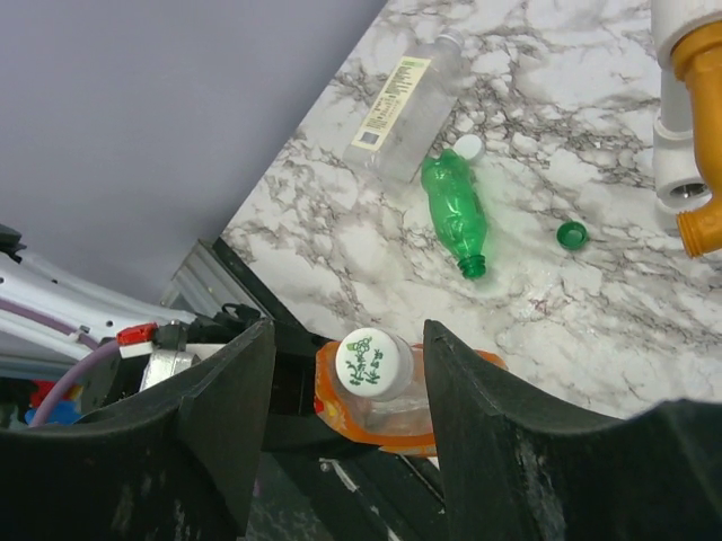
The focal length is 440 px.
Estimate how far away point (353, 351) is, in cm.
18.7
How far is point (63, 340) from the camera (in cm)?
38.0
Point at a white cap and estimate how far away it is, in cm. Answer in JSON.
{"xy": [375, 361], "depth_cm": 18.4}
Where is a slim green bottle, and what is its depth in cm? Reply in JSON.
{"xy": [447, 177], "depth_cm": 52.4}
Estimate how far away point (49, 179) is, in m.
0.611
